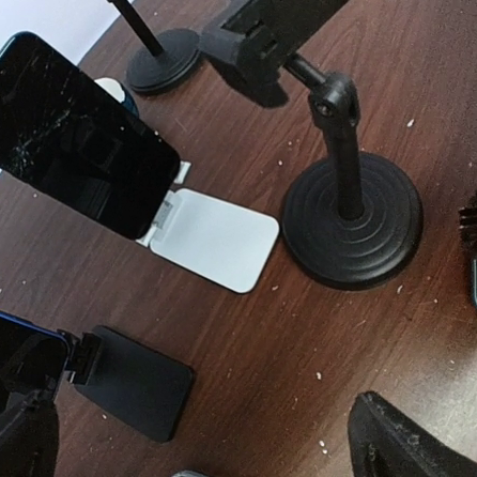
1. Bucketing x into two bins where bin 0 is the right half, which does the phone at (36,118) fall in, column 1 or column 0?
column 1
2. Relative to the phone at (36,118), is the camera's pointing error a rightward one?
yes
